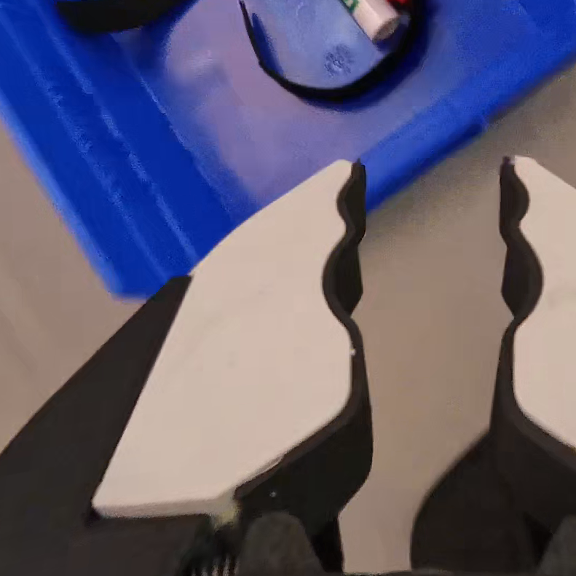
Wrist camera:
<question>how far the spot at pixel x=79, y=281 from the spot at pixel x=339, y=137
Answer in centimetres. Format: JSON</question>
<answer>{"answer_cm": 16.0}</answer>
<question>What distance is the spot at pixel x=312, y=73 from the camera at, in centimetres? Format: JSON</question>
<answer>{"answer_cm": 29.8}</answer>
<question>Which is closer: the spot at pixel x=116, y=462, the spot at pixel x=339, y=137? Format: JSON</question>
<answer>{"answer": "spot at pixel x=116, y=462"}</answer>
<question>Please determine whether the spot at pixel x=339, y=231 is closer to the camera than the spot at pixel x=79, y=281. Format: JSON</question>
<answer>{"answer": true}</answer>
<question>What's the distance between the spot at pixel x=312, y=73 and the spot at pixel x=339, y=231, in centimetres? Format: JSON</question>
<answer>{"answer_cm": 22.2}</answer>
